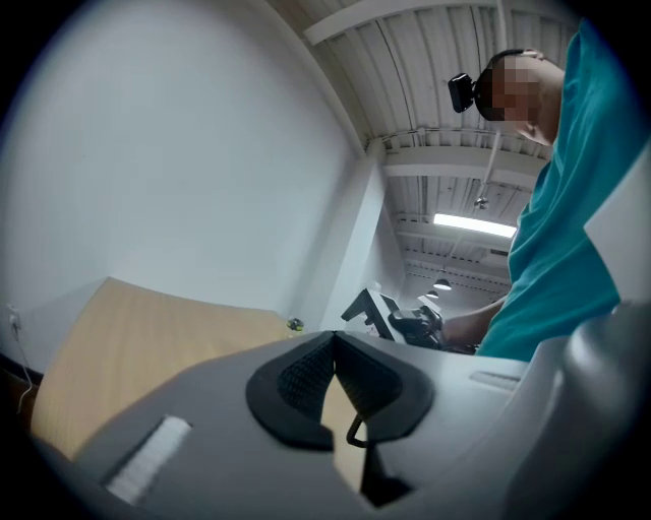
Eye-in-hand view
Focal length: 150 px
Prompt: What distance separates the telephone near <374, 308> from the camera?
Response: 0.30 metres.

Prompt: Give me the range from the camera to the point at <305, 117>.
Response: 0.87 metres.

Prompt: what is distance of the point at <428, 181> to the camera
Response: 1.76 metres.

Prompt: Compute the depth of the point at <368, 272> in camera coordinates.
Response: 2.42 metres.

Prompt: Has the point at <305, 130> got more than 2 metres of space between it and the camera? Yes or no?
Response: No.

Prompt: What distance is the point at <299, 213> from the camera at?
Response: 1.05 metres.

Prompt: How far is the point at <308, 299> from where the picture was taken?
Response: 1.25 metres.

